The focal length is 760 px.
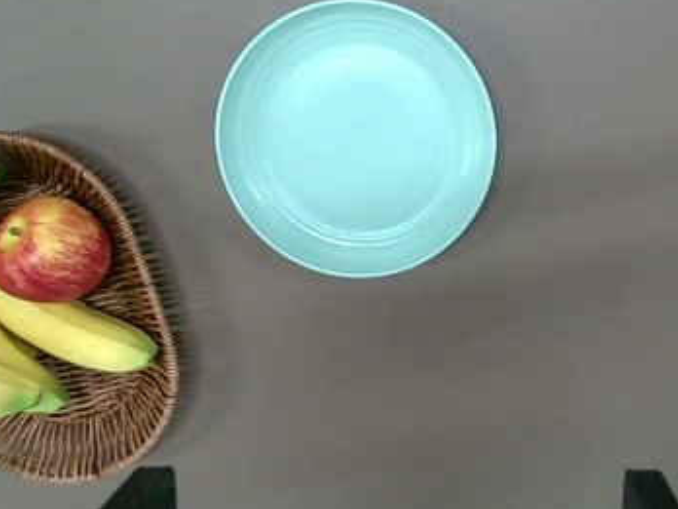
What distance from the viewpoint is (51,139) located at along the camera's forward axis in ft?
1.95

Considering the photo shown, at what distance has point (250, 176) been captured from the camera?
560 mm

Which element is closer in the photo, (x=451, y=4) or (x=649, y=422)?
(x=451, y=4)

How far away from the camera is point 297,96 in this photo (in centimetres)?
54.7

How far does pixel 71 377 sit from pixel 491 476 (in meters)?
0.35

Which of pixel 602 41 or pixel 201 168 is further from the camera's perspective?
pixel 201 168

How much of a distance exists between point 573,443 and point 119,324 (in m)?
0.36

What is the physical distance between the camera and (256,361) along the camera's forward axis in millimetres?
621

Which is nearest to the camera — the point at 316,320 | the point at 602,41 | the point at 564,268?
the point at 602,41

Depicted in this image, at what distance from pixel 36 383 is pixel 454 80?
0.37m

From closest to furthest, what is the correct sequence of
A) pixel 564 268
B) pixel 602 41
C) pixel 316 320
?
pixel 602 41
pixel 564 268
pixel 316 320

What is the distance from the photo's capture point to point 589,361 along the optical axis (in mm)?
573

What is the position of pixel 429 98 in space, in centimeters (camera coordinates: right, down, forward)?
(6.5, -11.1, 53.1)

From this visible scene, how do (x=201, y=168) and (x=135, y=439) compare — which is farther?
(x=135, y=439)

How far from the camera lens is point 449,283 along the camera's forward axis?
1.882 feet

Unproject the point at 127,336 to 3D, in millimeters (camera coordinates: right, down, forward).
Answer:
(-153, 59, 591)

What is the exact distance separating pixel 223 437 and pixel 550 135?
0.36 metres

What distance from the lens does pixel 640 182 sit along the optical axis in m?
0.53

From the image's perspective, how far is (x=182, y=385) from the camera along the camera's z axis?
0.64 metres

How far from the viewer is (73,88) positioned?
22.80 inches

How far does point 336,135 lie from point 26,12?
240 mm

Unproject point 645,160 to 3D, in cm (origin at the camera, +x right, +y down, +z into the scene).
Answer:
(22.2, -6.7, 52.0)

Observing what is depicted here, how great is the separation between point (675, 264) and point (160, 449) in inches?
17.29
